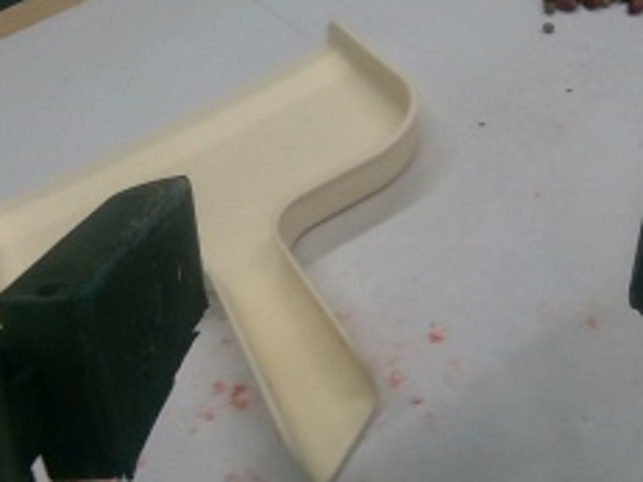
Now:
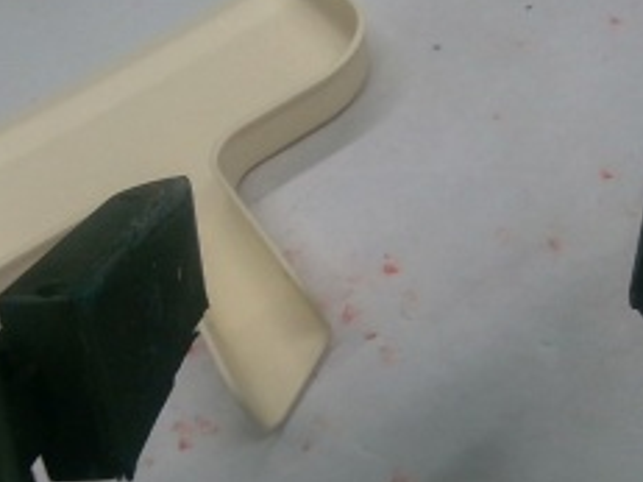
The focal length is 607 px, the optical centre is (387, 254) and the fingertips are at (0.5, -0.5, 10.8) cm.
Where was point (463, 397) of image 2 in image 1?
[504, 466]
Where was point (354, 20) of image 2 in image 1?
[407, 95]
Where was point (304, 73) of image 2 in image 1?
[360, 144]
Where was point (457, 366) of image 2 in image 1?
[499, 436]
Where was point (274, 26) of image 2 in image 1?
[329, 96]
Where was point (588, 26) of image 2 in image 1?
[626, 112]
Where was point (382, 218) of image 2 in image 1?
[429, 287]
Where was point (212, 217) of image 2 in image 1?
[267, 275]
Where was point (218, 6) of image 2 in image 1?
[276, 74]
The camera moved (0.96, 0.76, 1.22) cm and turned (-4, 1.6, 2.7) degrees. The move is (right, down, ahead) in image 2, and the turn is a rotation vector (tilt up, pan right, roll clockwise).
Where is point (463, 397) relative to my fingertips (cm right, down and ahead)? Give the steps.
Match in image 1: (504, 466)
Lens distortion: small
Without the rotation = (504, 466) rotated by (4, -1.6, -2.7) degrees = (493, 413)
Shift in x = 493 - 463 = 30 px
Pixels from centre = 493 - 387 = 106 px
Depth = (focal length * move right - pixels from centre * move ahead) / shift = (607 * 0.96 - 106 * 1.22) / 30 = (582.72 - 129.32) / 30 = 453.4 / 30 = 15.1 cm
Right of the camera = (x - centre x) * depth / focal length = (463 - 387) * 15.1 / 607 = 1.9 cm
Down from the camera = (y - centre y) * depth / focal length = (397 - 254) * 15.1 / 607 = 3.6 cm
Offset = (right, down, depth) - fingertips = (1.9, 3.6, 15.1) - (0.5, -0.5, 10.8) = (1.4, 4.1, 4.3) cm
Between the fingers? no
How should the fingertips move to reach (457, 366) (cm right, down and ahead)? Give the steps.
Match in image 1: (499, 436)
Lens distortion: small
Without the rotation = (499, 436) rotated by (4, -1.6, -2.7) degrees = (487, 385)
Shift in x = 487 - 457 = 30 px
Pixels from centre = 487 - 387 = 100 px
Depth = (focal length * move right - pixels from centre * move ahead) / shift = (607 * 0.96 - 100 * 1.22) / 30 = (582.72 - 122) / 30 = 460.72 / 30 = 15.4 cm
Right of the camera = (x - centre x) * depth / focal length = (457 - 387) * 15.4 / 607 = 1.8 cm
Down from the camera = (y - centre y) * depth / focal length = (366 - 254) * 15.4 / 607 = 2.8 cm
Offset = (right, down, depth) - fingertips = (1.8, 2.8, 15.4) - (0.5, -0.5, 10.8) = (1.3, 3.3, 4.6) cm
Between the fingers? no
